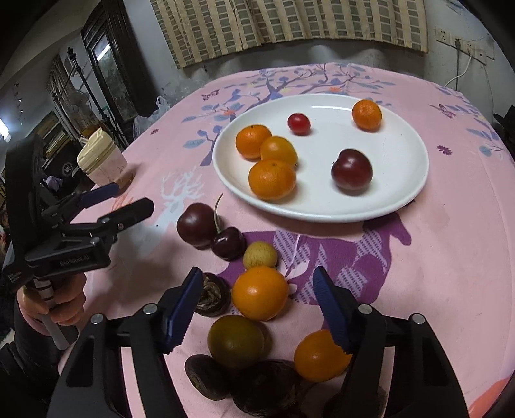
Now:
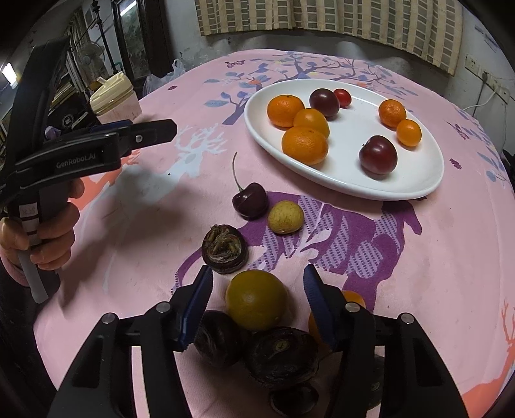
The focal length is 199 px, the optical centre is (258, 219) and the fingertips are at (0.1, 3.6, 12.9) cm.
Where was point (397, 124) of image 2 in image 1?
[373, 125]
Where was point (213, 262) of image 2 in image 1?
[198, 309]
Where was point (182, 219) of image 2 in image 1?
[171, 269]
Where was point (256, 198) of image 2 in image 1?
[229, 243]
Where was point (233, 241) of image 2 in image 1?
[212, 289]
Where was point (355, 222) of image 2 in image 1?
[333, 249]
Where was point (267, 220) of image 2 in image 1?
[243, 263]
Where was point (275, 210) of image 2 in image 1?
[246, 253]
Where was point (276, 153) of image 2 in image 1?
[241, 195]
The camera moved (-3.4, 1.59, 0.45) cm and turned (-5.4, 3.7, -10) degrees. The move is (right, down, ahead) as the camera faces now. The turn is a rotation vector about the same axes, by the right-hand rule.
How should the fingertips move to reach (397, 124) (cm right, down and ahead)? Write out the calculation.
Match in image 1: (373, 125)
Lens distortion: too large to triangulate
Depth by eye ≈ 20.4 cm
Right of the camera ≈ 19.5 cm
Down from the camera ≈ -13.2 cm
Offset = (right, down, depth) - fingertips = (19.5, -13.2, 20.4) - (0.1, 3.6, 12.9) = (19.4, -16.8, 7.5) cm
If I closed now, would that point be between the fingertips? no
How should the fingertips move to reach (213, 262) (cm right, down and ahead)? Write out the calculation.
Match in image 1: (198, 309)
Lens distortion: too large to triangulate
Depth by eye ≈ 13.4 cm
Right of the camera = (x - centre x) * depth / focal length = (213 - 258) * 13.4 / 199 = -3.0 cm
Down from the camera = (y - centre y) * depth / focal length = (262 - 219) * 13.4 / 199 = 2.9 cm
Offset = (right, down, depth) - fingertips = (-3.0, 2.9, 13.4) - (0.1, 3.6, 12.9) = (-3.1, -0.7, 0.5) cm
If I closed now, would that point be between the fingertips? maybe
